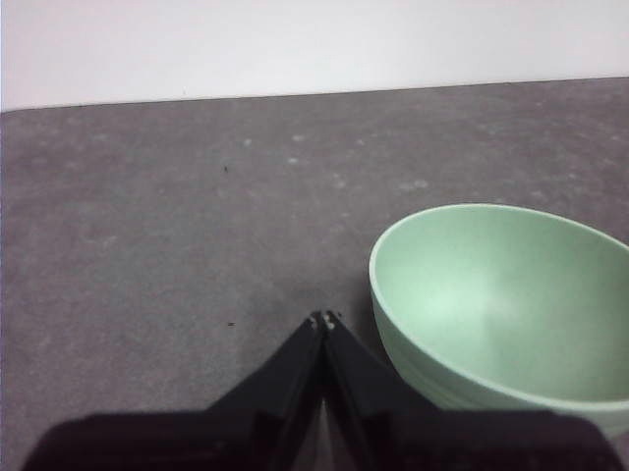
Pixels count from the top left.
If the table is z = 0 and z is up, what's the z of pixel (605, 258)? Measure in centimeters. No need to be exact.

7 cm

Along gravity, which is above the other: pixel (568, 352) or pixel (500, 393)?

pixel (500, 393)

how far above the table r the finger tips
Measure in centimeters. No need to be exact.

12 cm

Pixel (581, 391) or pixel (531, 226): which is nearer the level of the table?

pixel (581, 391)

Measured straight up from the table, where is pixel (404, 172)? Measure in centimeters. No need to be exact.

0 cm

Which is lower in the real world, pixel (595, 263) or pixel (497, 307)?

pixel (497, 307)

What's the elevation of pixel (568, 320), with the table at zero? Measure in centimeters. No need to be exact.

3 cm

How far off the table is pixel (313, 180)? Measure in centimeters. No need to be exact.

0 cm

